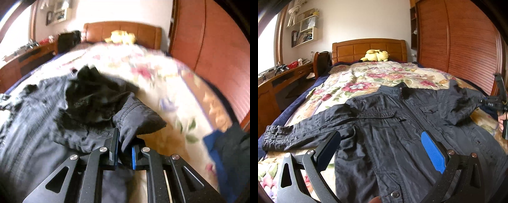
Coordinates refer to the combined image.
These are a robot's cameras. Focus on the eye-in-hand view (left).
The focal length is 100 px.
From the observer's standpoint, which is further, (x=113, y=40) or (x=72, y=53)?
(x=113, y=40)

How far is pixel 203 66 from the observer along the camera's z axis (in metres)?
0.597

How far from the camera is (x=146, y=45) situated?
4.574 feet

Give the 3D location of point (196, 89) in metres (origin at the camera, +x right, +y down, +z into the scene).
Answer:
(0.379, -0.085, 0.407)

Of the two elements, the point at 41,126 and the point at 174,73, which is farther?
the point at 174,73

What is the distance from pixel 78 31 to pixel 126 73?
1.358m

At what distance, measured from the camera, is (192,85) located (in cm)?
43.5

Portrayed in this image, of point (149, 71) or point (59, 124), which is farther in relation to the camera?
point (149, 71)

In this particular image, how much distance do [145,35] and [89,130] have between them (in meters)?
1.711

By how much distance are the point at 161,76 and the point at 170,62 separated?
0.306 metres

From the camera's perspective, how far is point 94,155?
65 mm

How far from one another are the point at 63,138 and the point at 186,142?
12.24 inches

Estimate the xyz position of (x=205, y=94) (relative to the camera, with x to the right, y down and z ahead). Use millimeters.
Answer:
(408, -53, 364)

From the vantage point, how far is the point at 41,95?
0.866ft

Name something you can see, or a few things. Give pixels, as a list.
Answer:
- bunched sleeve cuff (137, 120)
- blue cloth (214, 149)
- dark garment (234, 140)

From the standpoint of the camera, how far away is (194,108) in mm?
330

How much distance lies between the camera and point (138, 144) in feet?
0.278

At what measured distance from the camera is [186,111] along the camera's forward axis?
1.058ft
